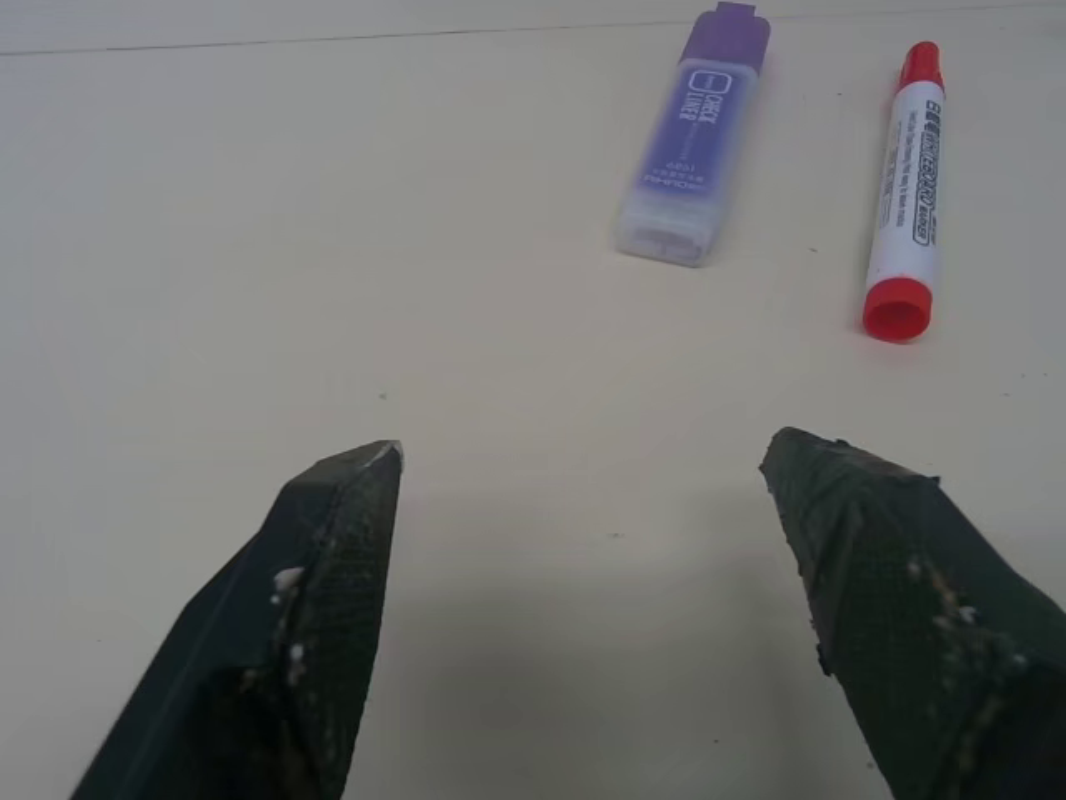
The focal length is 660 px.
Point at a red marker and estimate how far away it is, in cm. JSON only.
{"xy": [908, 190], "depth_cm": 16.5}
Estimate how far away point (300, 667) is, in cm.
6.3
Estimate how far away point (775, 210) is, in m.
0.183
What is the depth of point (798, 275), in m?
0.168
